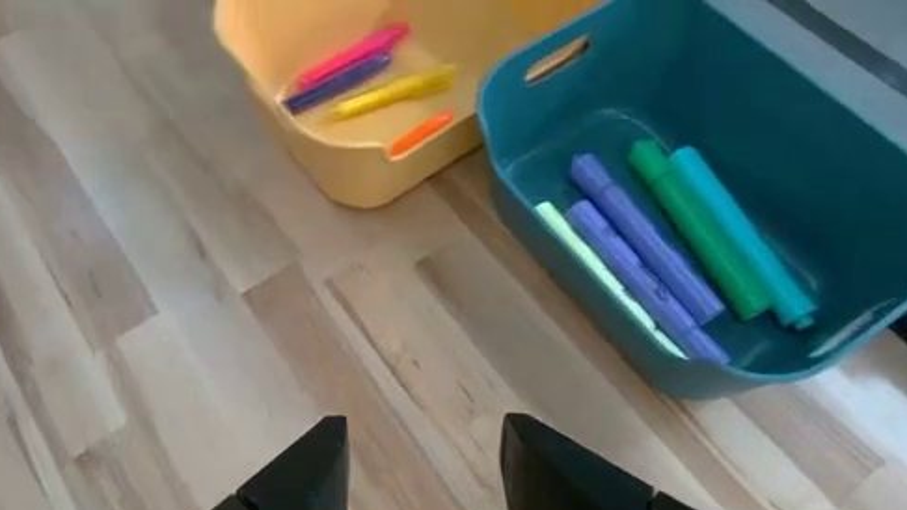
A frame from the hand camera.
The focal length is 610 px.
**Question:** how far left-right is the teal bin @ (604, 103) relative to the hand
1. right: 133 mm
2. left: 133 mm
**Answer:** 1

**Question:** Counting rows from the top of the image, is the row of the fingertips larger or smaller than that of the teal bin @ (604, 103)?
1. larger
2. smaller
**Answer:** 1

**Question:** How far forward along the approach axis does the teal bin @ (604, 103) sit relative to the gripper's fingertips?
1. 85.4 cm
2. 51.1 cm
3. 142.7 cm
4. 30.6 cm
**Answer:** 4

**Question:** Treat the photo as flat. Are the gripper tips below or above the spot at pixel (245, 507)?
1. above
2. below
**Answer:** 1

